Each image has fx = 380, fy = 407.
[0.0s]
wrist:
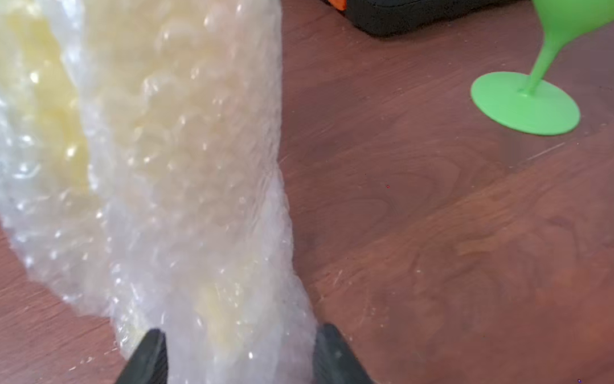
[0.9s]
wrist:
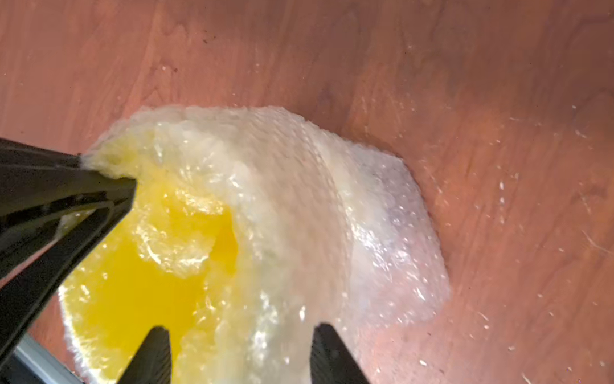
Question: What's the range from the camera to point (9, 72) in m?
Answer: 0.331

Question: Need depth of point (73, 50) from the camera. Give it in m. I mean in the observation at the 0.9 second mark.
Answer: 0.311

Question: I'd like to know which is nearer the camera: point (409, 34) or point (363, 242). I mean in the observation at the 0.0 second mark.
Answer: point (363, 242)

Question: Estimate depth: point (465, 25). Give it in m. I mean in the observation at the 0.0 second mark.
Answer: 0.378

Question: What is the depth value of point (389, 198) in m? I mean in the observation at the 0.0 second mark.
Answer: 0.251

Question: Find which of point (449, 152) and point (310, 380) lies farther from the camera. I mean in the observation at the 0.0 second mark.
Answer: point (449, 152)

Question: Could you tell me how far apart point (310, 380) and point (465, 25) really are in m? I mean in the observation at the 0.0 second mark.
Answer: 0.334

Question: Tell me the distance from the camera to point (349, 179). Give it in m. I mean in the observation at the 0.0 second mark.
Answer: 0.258

